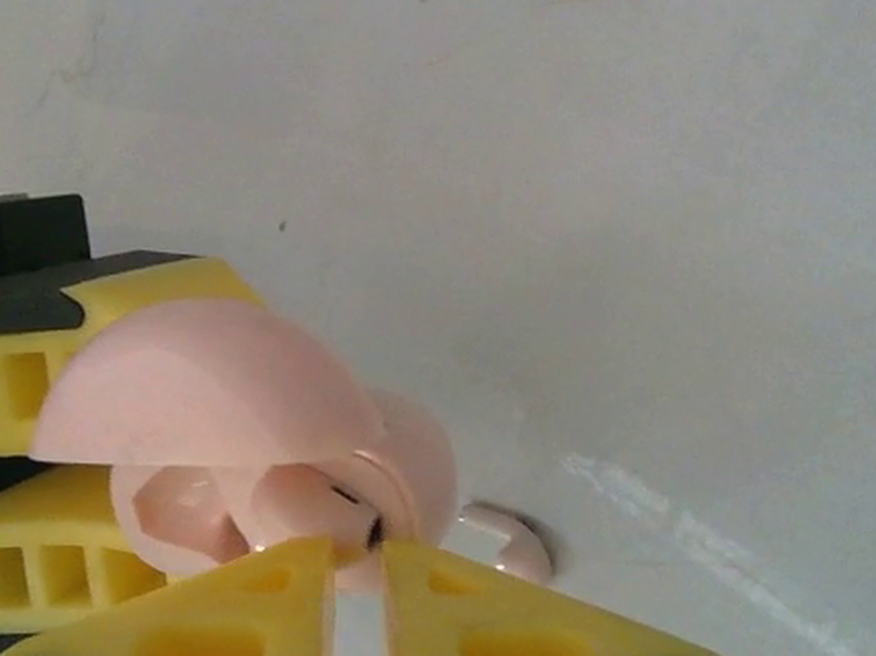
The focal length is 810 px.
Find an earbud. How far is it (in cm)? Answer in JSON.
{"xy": [524, 558], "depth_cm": 22.2}
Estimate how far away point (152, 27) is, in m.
0.37
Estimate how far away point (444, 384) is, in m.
0.25
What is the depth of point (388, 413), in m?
0.10
